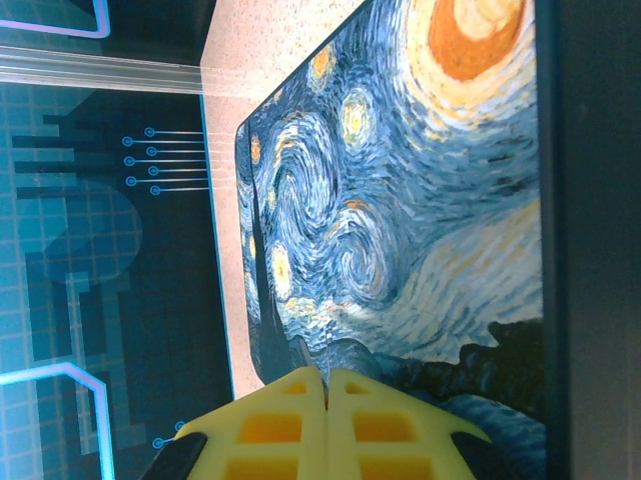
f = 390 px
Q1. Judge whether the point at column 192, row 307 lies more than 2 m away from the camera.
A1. no

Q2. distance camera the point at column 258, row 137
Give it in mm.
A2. about 159 mm

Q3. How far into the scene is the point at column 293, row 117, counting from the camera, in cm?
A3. about 12.8 cm

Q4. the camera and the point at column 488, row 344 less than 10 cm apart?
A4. yes

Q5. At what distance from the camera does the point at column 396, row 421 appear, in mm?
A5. about 71 mm

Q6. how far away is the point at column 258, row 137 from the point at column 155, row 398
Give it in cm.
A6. about 66.7 cm

